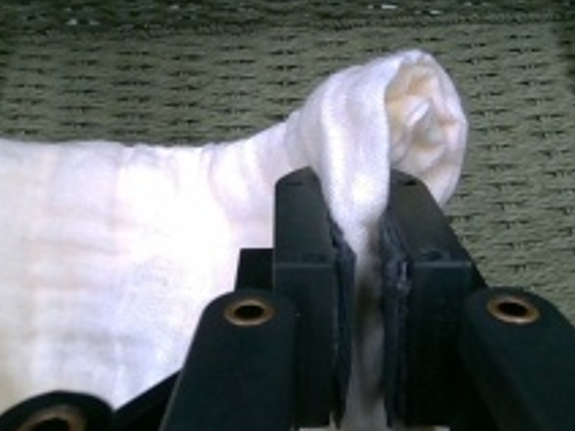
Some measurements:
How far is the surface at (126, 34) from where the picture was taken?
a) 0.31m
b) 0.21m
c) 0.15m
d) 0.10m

a

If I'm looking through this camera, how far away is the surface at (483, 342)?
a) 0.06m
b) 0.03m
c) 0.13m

a

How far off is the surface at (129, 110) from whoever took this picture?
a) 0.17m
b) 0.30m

b

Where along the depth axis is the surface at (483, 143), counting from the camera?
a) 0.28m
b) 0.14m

a

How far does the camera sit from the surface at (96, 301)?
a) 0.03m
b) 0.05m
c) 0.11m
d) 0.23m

c

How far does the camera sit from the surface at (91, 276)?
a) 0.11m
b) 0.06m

a

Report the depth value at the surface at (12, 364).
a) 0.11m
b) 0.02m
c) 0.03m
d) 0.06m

a

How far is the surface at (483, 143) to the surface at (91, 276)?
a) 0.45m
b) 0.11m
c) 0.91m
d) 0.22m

d

